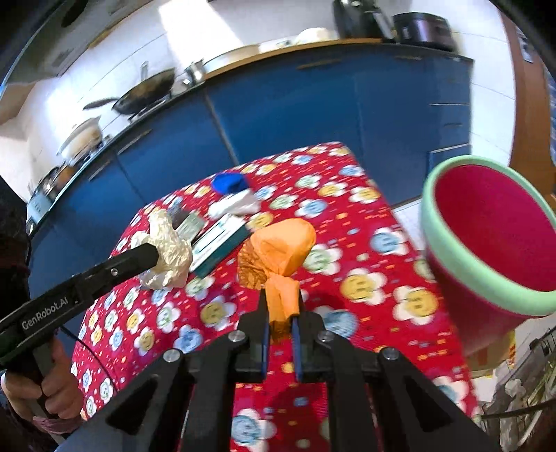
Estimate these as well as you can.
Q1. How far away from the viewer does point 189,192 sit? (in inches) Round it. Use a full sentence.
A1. Point 189,192 is at a depth of 18 in.

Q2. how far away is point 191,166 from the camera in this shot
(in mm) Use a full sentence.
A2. Seen from the camera, point 191,166 lies at a depth of 648 mm.

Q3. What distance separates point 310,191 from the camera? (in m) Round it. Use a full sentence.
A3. In this image, the depth of point 310,191 is roughly 0.31 m.

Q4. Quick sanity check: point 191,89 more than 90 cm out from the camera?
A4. no

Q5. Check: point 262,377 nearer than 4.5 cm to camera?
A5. no

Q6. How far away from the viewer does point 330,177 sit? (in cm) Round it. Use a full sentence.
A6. From where the picture was taken, point 330,177 is about 32 cm away.

